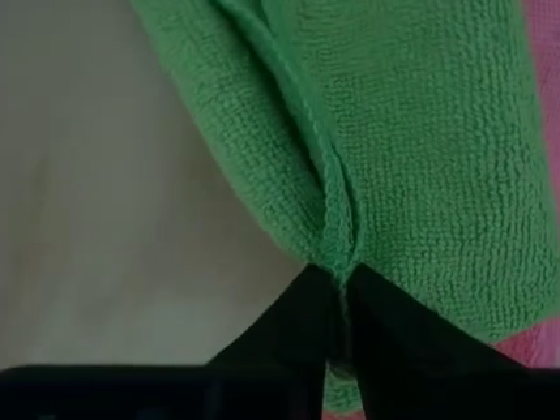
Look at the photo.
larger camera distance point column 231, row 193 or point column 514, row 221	point column 231, row 193
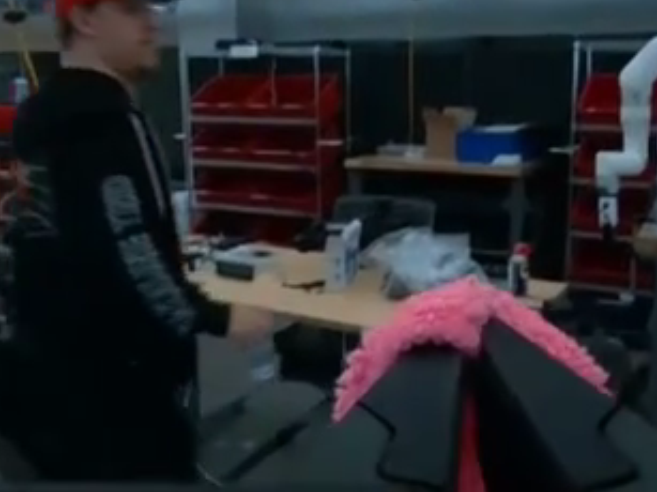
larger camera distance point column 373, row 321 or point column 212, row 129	point column 212, row 129
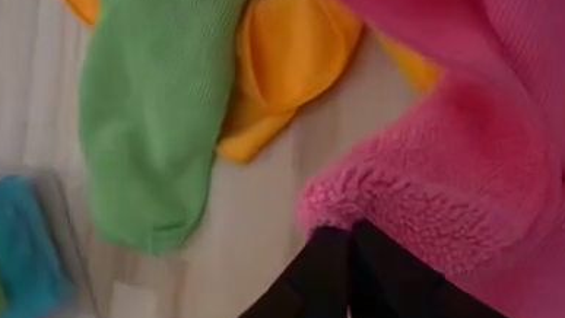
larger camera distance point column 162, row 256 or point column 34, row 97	point column 34, row 97
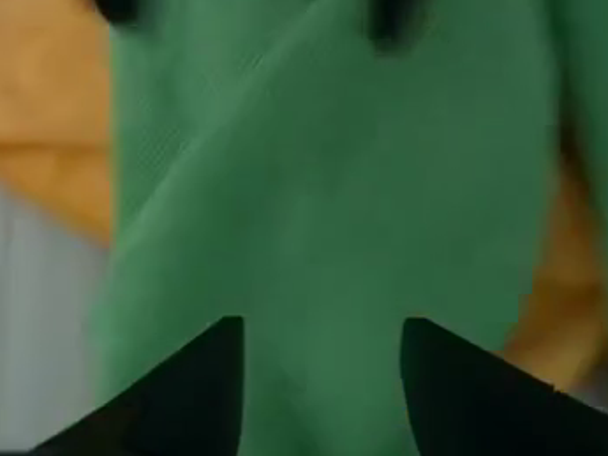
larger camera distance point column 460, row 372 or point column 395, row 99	point column 395, row 99
